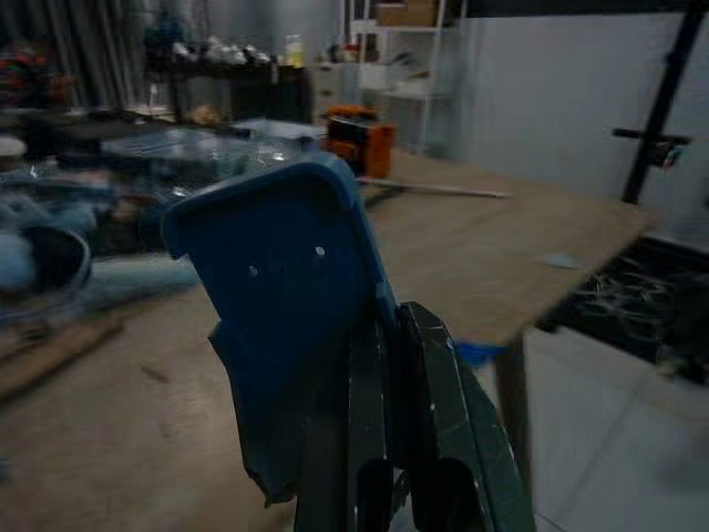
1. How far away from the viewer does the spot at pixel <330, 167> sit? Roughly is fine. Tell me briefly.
It's about 10 centimetres away.
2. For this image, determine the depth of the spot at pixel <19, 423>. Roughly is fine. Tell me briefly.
It's about 27 centimetres away.
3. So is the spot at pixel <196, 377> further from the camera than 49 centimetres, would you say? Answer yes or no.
no
